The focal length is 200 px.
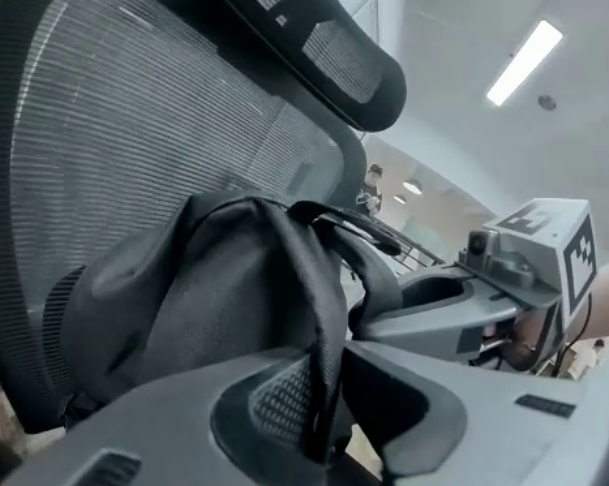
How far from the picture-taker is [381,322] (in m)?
0.102

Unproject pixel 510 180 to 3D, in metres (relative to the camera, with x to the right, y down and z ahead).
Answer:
(3.088, -1.005, 1.970)

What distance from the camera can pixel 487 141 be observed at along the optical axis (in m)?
1.984

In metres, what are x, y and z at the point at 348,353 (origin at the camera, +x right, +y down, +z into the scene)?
(0.021, 0.056, 0.089)

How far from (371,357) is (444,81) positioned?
3.249 meters

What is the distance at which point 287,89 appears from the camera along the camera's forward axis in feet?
0.740

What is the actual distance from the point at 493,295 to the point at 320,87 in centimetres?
28.7

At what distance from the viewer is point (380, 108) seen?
24.4 cm

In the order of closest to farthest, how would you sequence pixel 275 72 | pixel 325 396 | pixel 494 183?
pixel 325 396
pixel 275 72
pixel 494 183

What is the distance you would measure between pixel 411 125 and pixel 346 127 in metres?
3.026

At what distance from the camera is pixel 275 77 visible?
206 millimetres

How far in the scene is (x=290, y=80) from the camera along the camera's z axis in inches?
8.48

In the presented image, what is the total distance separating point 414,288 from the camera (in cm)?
14.3

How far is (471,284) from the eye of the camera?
11.0 centimetres

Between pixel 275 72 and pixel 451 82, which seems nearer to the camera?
pixel 275 72

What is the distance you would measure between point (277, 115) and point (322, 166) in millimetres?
115

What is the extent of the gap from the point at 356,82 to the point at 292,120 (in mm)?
105

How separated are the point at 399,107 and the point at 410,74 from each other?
303.2 cm

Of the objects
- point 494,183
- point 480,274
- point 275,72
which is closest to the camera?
point 480,274

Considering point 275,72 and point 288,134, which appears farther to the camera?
point 288,134

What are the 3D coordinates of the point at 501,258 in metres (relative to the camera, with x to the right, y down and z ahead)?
(0.143, 0.011, 0.102)

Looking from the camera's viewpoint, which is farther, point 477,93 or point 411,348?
point 477,93

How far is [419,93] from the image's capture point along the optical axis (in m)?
2.190
